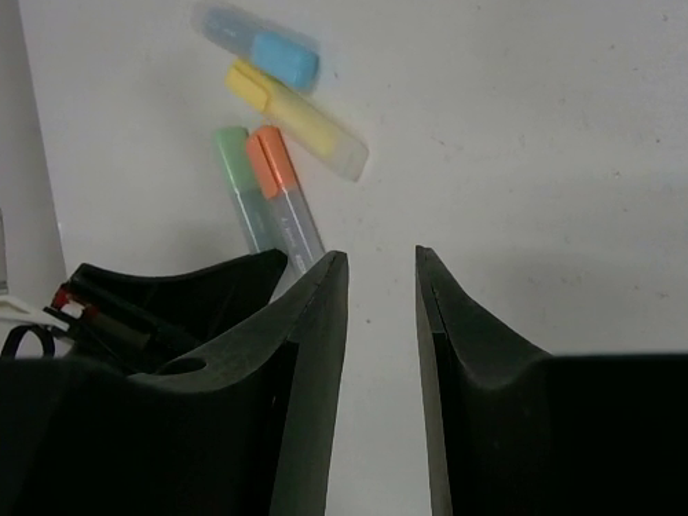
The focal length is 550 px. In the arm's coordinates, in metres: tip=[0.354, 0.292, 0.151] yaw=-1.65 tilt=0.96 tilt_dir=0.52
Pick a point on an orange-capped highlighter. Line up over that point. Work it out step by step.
Orange-capped highlighter: pixel (267, 152)
Spot straight below the gripper: (557, 204)
Gap right in the picture ~ -0.184 m
Gap up in the picture ~ 0.018 m
Picture right, in the arm's axes = (cos(yaw), sin(yaw)) = (cos(-1.65), sin(-1.65)) = (-0.079, -0.997)
Picture up, in the arm's axes = (-sin(yaw), cos(yaw)) = (0.997, -0.079)
Move = gap right * picture right + gap up * picture up = -0.184 * (-0.079, -0.997) + 0.018 * (0.997, -0.079) = (0.032, 0.182) m
New position = tip + move = (0.354, 0.292) + (0.032, 0.182) = (0.386, 0.474) m
Distance to move = sqrt(0.032**2 + 0.182**2) = 0.185 m
Lined up to begin with (within 0.02 m)? 0.185 >= 0.02, so no
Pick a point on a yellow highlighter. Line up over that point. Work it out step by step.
Yellow highlighter: pixel (282, 106)
Spot straight below the gripper: (557, 204)
Gap right in the picture ~ -0.160 m
Gap up in the picture ~ 0.046 m
Picture right, in the arm's axes = (cos(yaw), sin(yaw)) = (cos(-1.65), sin(-1.65)) = (-0.079, -0.997)
Picture up, in the arm's axes = (-sin(yaw), cos(yaw)) = (0.997, -0.079)
Move = gap right * picture right + gap up * picture up = -0.160 * (-0.079, -0.997) + 0.046 * (0.997, -0.079) = (0.059, 0.156) m
New position = tip + move = (0.354, 0.292) + (0.059, 0.156) = (0.413, 0.448) m
Distance to move = sqrt(0.059**2 + 0.156**2) = 0.167 m
Lined up to begin with (within 0.02 m)? 0.167 >= 0.02, so no
